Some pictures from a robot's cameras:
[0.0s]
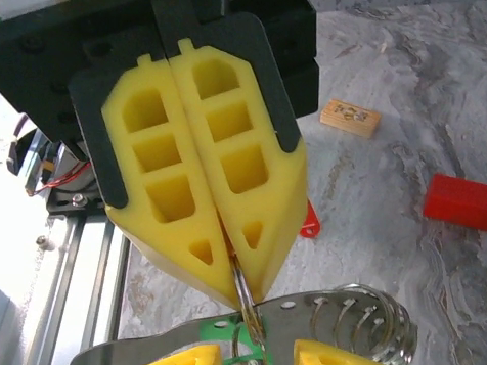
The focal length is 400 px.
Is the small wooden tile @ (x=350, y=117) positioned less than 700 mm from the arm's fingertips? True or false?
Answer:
True.
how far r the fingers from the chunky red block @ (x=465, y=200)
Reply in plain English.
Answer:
309 mm away.
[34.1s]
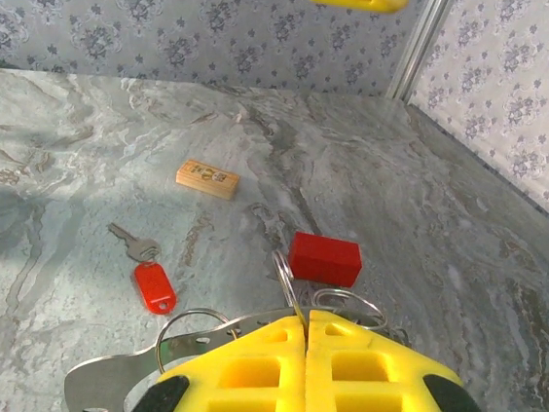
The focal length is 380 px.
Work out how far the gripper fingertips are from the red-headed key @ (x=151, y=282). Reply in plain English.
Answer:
That's about 230 mm.
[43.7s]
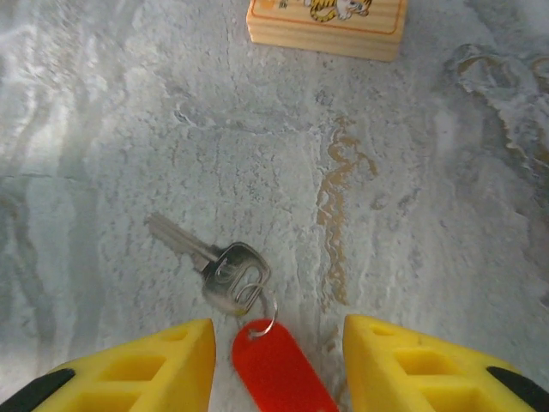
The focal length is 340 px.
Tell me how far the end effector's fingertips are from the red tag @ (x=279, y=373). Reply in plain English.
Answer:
roughly 29 mm
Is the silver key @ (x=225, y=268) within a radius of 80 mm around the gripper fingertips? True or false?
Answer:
True.
